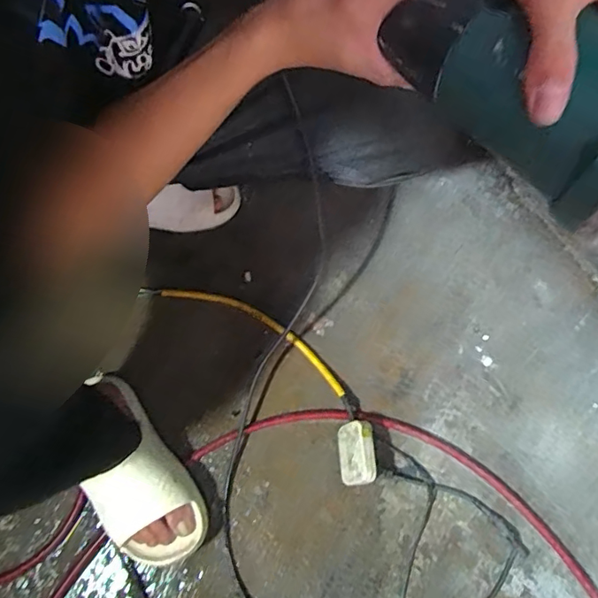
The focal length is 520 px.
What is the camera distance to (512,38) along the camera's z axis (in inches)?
10.77

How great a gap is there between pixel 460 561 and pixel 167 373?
492 millimetres

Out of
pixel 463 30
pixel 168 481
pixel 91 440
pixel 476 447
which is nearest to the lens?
pixel 463 30

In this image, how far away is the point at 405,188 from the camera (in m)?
0.86

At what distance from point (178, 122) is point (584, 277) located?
71.6cm

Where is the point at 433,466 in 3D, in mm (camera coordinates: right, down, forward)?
(193, 242, 749)

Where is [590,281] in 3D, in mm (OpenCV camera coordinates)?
(465, -28, 829)

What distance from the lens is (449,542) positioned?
0.73 metres

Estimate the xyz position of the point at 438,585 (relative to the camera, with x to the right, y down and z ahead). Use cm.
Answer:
(19.0, 39.0, 70.9)

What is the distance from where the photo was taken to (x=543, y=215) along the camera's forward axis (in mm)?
861

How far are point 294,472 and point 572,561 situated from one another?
401mm

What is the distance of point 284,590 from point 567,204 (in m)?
0.62

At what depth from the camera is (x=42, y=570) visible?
70.7 cm

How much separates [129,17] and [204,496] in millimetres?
595

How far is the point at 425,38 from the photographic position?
11.55 inches

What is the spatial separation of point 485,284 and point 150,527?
23.91 inches

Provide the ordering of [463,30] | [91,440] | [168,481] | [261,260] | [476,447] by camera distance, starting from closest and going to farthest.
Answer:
[463,30] < [91,440] < [168,481] < [476,447] < [261,260]

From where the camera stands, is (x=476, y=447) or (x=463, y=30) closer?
(x=463, y=30)

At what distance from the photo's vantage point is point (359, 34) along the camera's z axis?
321 millimetres

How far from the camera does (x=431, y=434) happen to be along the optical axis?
0.75 meters

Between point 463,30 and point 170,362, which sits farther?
point 170,362

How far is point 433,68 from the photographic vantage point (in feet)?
0.99

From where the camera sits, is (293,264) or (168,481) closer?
(168,481)
